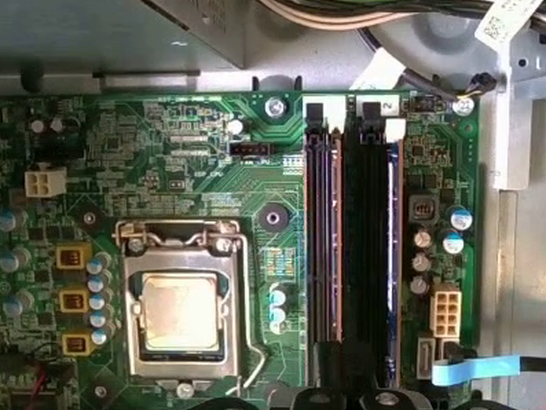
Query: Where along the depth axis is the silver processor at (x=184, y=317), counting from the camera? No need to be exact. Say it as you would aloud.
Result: nine inches
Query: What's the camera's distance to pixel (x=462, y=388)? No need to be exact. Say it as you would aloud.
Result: nine inches
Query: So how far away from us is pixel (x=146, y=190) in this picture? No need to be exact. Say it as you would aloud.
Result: nine inches
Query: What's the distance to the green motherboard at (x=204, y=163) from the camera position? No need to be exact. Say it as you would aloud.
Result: nine inches
